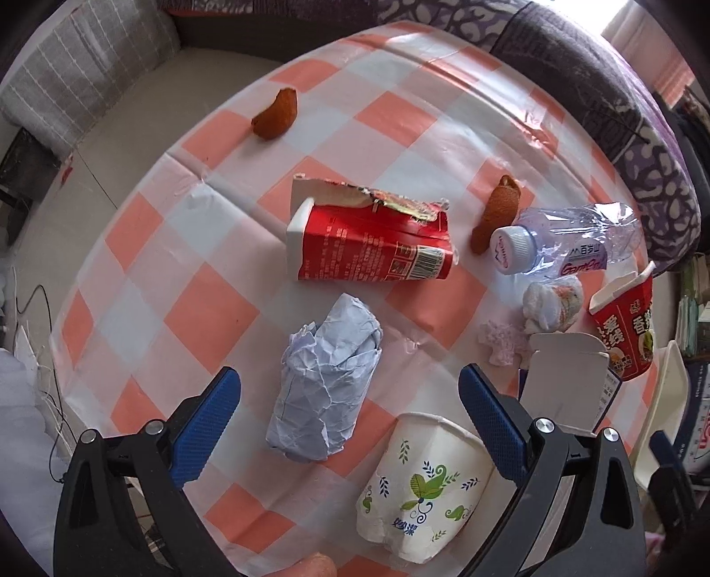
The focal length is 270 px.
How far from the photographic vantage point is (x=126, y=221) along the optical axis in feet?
0.585

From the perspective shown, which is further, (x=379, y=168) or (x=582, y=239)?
(x=379, y=168)

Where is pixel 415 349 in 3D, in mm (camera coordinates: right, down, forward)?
(42, 36, 170)

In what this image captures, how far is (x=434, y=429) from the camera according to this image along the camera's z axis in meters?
0.126

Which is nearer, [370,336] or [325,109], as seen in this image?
[370,336]

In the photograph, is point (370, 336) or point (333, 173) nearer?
point (370, 336)

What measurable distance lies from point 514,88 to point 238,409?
0.449 m

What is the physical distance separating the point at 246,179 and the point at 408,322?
16.0 centimetres

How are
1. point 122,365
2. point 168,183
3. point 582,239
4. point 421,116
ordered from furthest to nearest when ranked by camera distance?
point 421,116, point 168,183, point 122,365, point 582,239

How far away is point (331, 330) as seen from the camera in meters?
0.136

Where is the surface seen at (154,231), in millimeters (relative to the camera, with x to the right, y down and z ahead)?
(-160, -51, 178)

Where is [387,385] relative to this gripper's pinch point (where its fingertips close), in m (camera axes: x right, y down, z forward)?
(0.024, 0.023, 0.035)

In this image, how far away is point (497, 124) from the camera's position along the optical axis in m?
0.205

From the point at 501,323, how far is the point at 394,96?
22.3 cm

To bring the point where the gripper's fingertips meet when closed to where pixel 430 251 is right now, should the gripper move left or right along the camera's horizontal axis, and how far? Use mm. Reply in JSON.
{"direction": "right", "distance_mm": 43}

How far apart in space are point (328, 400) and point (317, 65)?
0.314 meters

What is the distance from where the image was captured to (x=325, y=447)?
12.9cm

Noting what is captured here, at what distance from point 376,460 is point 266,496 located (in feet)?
0.273

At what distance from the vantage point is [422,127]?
0.204m

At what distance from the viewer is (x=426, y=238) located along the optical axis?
0.145 m

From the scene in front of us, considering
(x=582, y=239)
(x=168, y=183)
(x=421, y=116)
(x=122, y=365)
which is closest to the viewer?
(x=582, y=239)

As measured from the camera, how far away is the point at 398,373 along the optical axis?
0.167m

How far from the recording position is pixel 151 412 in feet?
0.501

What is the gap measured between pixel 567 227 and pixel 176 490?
0.228 metres

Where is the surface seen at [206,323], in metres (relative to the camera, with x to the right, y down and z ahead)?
(-0.098, 0.020, 0.168)

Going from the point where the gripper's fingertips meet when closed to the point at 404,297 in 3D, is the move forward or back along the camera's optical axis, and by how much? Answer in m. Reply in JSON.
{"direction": "forward", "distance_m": 0.046}

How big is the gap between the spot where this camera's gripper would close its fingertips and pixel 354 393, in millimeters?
16
